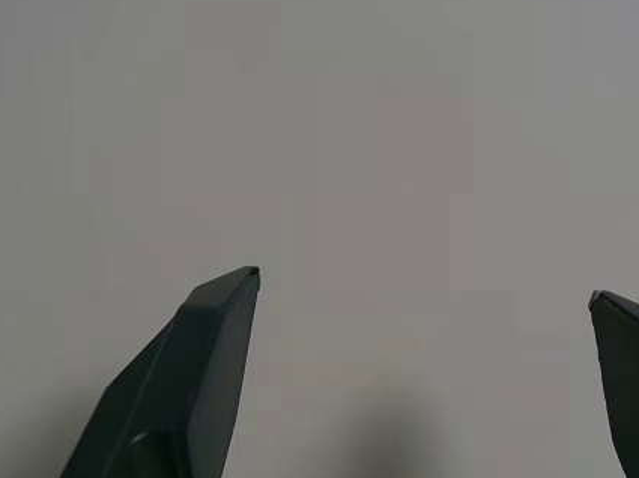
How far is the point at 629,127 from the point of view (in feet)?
0.748

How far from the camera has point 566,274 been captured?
0.642ft

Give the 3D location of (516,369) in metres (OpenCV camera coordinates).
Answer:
(0.061, 0.040, 0.178)

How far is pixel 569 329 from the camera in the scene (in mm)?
185

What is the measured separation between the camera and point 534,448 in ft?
0.531

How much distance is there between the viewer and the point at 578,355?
180mm

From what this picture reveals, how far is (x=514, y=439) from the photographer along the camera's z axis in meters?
0.164

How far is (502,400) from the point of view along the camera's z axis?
6.78 inches

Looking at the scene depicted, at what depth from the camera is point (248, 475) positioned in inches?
6.33

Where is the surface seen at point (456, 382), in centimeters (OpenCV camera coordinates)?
(4.2, 4.4, 17.7)

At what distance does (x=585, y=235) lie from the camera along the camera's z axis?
203 mm

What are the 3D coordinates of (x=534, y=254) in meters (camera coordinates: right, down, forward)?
(0.074, 0.005, 0.200)
